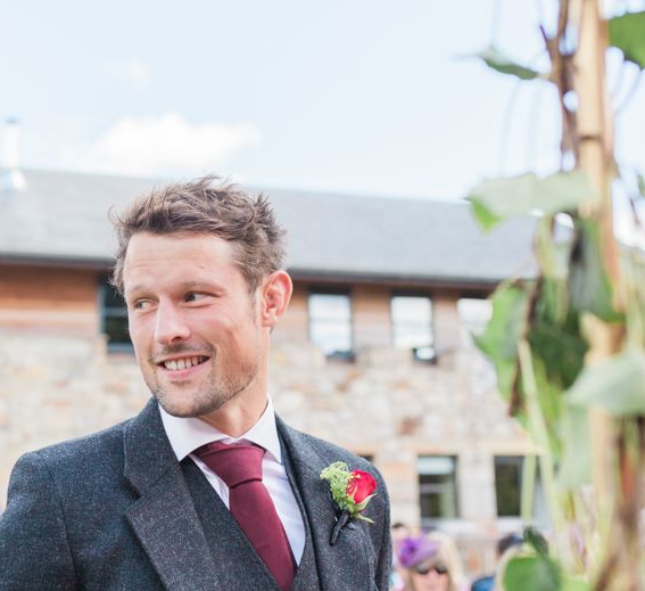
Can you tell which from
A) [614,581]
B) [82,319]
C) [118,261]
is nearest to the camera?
[614,581]

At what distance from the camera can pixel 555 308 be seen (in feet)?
1.96

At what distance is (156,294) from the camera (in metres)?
1.79

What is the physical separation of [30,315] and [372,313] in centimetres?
572

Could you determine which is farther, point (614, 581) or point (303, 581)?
point (303, 581)

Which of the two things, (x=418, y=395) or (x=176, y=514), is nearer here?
(x=176, y=514)

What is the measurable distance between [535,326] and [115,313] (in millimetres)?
14802

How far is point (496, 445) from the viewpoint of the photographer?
16037 mm

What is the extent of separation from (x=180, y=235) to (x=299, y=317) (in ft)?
45.1

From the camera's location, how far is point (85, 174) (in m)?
19.9

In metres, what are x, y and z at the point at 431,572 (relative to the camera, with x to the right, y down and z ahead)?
(0.61, 1.55, 5.09)

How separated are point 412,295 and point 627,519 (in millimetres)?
16232

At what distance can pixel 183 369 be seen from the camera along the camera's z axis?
182 cm

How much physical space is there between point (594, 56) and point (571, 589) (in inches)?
13.3

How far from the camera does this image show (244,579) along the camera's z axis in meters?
1.78

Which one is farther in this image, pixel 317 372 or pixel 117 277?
pixel 317 372

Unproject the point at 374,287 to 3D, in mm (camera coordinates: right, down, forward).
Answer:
(933, -140, 16378)

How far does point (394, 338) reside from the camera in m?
16.2

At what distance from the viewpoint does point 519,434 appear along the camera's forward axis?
1621cm

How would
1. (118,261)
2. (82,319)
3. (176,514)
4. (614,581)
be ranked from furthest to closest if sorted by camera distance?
1. (82,319)
2. (118,261)
3. (176,514)
4. (614,581)

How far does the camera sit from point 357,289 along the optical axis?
638 inches

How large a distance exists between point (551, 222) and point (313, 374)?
1479 cm

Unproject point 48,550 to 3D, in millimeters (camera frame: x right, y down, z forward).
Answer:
(-500, 465, 1668)
